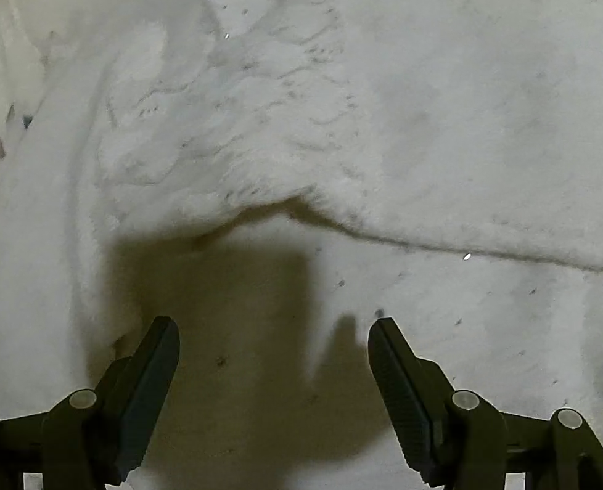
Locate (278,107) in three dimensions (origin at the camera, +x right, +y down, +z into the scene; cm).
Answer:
(-0.8, -4.9, 13.0)

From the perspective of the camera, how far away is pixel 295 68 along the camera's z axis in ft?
0.44

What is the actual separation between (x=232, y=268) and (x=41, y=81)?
18.7 centimetres

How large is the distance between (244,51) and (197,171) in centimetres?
5.3

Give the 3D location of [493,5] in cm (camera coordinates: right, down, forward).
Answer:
(9.4, -11.1, 13.8)

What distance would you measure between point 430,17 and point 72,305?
0.21m

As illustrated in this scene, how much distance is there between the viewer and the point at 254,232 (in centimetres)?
15.4

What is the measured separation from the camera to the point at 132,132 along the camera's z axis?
0.14 m

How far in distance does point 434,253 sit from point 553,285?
0.186ft

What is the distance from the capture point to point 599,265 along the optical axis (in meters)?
0.13

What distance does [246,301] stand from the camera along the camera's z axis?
0.505 ft

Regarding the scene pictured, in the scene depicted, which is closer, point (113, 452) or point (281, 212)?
point (113, 452)

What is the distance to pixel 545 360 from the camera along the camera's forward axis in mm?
135

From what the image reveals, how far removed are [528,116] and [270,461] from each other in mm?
184

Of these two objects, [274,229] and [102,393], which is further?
[274,229]

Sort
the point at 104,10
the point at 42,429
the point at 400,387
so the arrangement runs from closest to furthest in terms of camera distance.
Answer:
the point at 42,429
the point at 400,387
the point at 104,10

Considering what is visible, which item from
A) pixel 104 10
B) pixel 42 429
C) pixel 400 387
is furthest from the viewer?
pixel 104 10

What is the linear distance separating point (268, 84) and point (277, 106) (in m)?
0.01

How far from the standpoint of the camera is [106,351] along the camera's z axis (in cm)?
14.6

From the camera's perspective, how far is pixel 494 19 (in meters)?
0.14

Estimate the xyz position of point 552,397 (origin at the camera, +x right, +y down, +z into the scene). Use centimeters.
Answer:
(11.3, 6.9, 13.4)

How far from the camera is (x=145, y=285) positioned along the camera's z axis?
0.496ft

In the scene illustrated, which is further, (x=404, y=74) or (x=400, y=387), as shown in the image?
(x=404, y=74)
